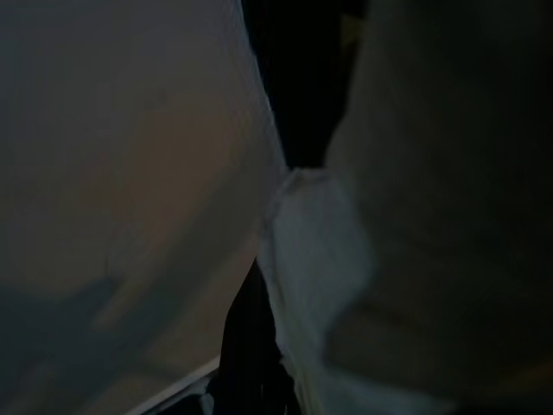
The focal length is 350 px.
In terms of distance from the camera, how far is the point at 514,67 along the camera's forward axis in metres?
0.104

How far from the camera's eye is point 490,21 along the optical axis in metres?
0.103

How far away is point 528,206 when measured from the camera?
108 millimetres

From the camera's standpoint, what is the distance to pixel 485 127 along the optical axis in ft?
0.353

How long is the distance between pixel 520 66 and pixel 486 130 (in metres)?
0.020

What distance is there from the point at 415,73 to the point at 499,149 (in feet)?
0.114

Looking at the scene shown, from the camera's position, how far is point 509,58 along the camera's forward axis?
0.104 meters

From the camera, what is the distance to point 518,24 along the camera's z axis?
0.341 ft

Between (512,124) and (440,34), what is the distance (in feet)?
0.115

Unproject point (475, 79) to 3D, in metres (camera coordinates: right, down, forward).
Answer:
(0.060, -0.038, 0.106)

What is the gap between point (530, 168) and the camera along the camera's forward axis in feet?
0.351

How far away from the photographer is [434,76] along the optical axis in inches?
4.24

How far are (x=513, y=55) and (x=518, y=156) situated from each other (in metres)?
0.030

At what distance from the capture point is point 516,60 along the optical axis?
0.104m

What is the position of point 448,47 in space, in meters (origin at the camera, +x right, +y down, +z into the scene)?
(0.051, -0.048, 0.106)

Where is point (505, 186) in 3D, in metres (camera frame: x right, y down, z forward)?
(0.070, -0.006, 0.109)

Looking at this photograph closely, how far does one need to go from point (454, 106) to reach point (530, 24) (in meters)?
0.032
